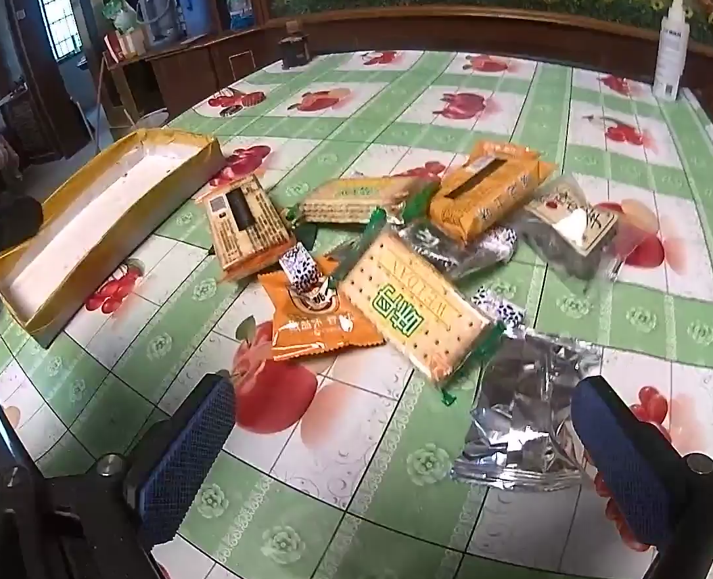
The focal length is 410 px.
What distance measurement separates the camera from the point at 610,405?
0.256ft

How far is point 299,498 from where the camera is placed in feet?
0.614

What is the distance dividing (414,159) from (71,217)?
441 mm

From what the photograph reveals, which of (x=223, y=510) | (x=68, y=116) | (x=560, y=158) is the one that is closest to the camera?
(x=223, y=510)

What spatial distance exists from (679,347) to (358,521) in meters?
0.217

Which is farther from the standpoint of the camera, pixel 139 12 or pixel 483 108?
pixel 139 12

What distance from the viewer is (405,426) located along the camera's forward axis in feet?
0.674

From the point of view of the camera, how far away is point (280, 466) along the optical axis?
0.658 feet

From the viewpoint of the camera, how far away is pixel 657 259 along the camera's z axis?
0.245 metres

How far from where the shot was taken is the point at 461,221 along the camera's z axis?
26.0cm

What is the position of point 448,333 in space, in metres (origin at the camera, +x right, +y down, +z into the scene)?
(0.047, 0.023, 0.206)

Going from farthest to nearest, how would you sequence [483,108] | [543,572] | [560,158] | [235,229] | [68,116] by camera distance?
[68,116], [483,108], [560,158], [235,229], [543,572]

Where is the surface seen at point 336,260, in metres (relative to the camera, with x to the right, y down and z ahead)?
(-0.014, -0.020, 0.284)

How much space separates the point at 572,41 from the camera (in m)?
0.943

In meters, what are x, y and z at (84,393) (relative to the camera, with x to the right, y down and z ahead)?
(-0.208, 0.081, 0.250)

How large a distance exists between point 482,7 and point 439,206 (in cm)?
117.9

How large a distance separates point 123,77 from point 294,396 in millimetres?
2317

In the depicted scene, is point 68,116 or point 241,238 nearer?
point 241,238

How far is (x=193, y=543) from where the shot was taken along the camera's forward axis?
0.173 m

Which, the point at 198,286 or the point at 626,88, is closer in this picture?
the point at 198,286

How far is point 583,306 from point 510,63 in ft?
1.679

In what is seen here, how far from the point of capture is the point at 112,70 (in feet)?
5.610

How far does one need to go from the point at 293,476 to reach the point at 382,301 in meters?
0.109
